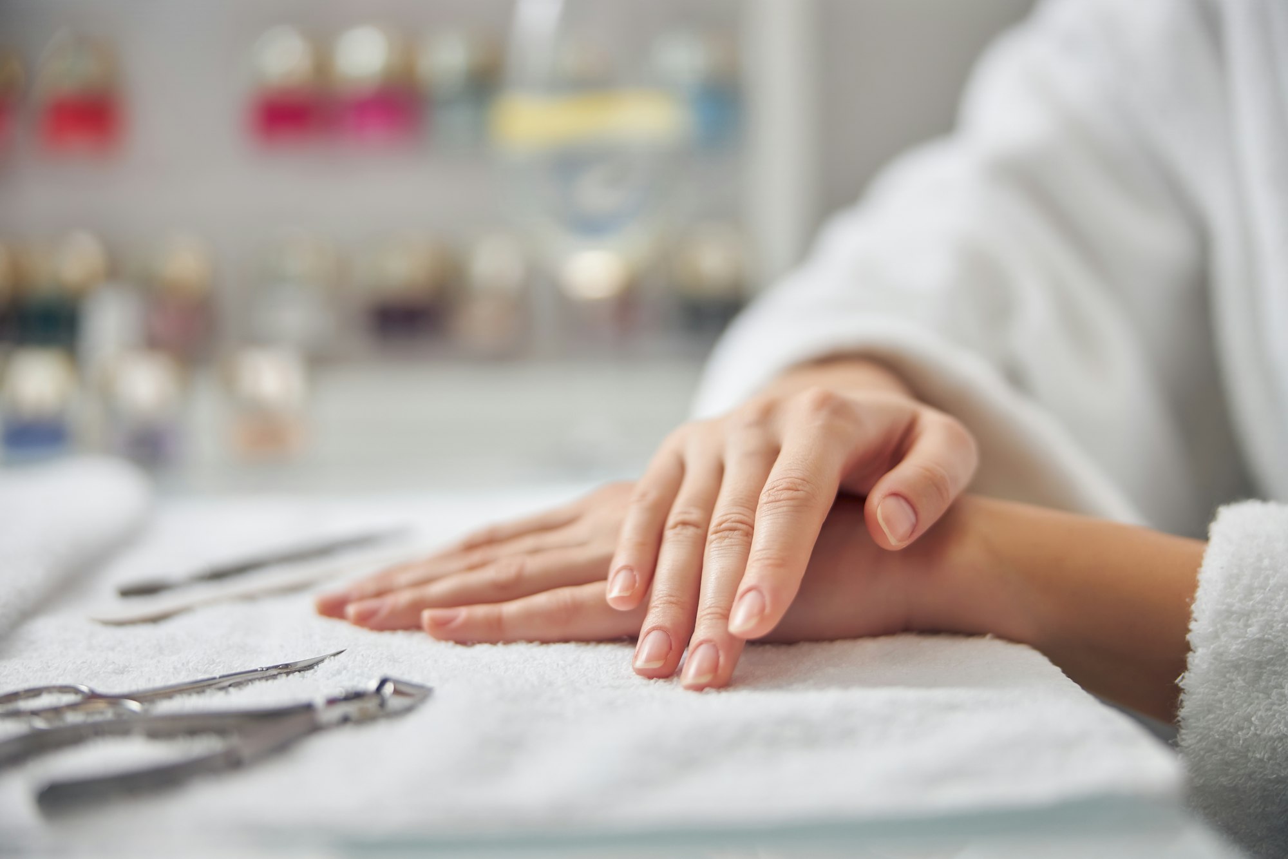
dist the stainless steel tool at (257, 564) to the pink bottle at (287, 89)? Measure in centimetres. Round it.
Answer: 44 cm
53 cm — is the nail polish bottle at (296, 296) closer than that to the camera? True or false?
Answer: False
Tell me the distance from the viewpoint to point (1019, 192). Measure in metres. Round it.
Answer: 0.48 m
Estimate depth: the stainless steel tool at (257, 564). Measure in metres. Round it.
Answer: 0.37 m
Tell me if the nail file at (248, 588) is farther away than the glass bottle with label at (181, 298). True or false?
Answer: False
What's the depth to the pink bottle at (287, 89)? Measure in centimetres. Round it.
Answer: 74 cm
